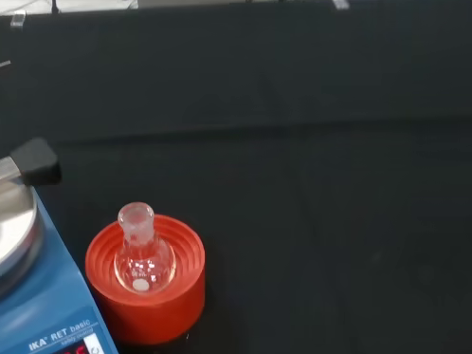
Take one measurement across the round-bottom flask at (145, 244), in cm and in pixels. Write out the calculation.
True span: about 6.9 cm
Edges: (145, 203), (145, 292)
Span in pixels = 292 - 203 = 89 px
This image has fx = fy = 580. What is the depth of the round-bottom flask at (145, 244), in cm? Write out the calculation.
Distance from the camera = focal length * true span / span in pixels = 580 * 6.9 / 89 = 45.0 cm
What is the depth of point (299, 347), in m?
0.443
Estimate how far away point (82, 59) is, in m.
0.791
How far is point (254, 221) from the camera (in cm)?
54.6
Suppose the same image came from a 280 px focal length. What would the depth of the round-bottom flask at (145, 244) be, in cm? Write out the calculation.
Distance from the camera = focal length * true span / span in pixels = 280 * 6.9 / 89 = 21.7 cm
